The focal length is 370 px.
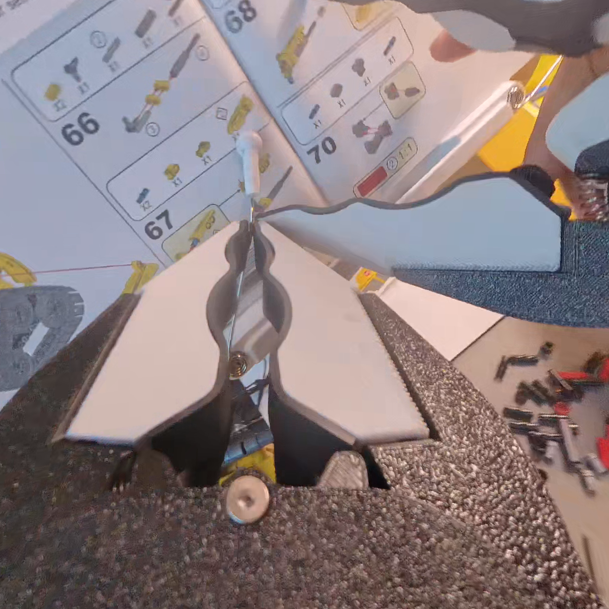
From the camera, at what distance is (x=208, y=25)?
0.399ft

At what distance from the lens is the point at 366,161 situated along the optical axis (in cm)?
17.5

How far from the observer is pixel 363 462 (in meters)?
0.066

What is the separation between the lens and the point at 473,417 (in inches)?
2.95

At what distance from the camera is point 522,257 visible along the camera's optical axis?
102 mm

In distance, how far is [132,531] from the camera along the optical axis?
50 mm

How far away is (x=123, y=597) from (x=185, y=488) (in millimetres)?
15

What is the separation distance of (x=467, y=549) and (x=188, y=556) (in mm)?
35

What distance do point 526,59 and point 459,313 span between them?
0.588 ft

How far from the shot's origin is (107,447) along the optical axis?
0.203 ft

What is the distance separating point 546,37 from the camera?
10.5 centimetres

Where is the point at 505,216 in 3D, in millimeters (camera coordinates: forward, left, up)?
(102, -51, 24)

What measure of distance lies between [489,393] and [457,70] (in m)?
0.212

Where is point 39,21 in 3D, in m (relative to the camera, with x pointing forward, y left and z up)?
(0.101, 0.086, 0.092)

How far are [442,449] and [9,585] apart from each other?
6.3cm

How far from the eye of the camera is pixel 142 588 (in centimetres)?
4.6

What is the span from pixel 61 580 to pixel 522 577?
0.055 meters

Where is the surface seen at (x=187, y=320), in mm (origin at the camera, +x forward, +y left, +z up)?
(86, 28, -3)
